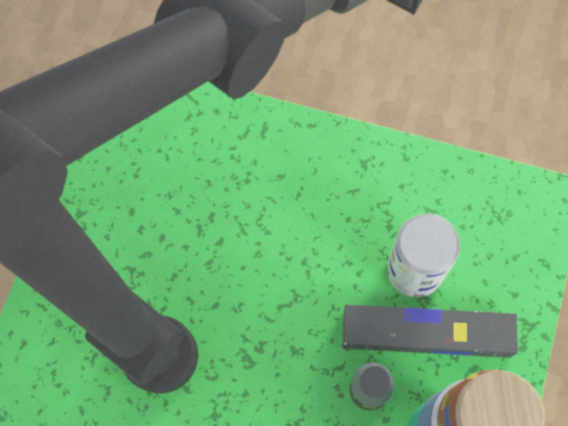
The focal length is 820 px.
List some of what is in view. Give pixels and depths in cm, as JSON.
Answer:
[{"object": "can", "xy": [423, 254], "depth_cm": 84.5}, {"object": "bottle", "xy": [371, 386], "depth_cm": 82.0}, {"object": "box", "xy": [430, 330], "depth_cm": 90.2}]

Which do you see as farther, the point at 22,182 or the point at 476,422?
the point at 476,422

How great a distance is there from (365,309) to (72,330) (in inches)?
13.54

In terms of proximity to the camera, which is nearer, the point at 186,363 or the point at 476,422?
the point at 476,422

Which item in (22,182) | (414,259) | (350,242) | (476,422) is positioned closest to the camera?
(22,182)

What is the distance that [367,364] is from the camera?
2.807 feet

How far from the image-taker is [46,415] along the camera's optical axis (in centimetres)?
93.0

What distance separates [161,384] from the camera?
0.901 metres

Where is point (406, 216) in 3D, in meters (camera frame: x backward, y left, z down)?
(-0.984, -0.147, 0.005)

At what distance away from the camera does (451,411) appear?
0.625 m

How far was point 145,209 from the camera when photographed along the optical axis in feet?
3.280

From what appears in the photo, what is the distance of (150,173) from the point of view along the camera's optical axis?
101.3 cm

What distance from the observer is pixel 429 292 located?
0.942 metres

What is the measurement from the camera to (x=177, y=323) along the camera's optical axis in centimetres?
92.2

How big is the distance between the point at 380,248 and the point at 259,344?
0.182 metres

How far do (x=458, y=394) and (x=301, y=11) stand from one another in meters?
0.315

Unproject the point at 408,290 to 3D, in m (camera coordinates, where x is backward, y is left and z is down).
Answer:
(-0.925, -0.141, 0.087)

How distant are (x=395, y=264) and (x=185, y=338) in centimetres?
24.8
